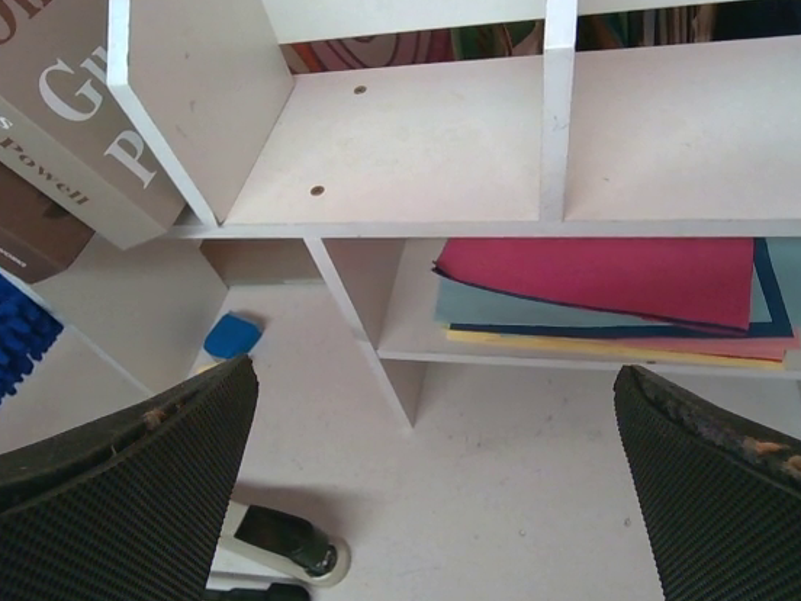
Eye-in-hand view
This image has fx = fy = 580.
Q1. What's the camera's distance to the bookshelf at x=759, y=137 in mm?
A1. 282

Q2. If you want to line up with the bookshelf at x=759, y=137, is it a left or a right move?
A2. right

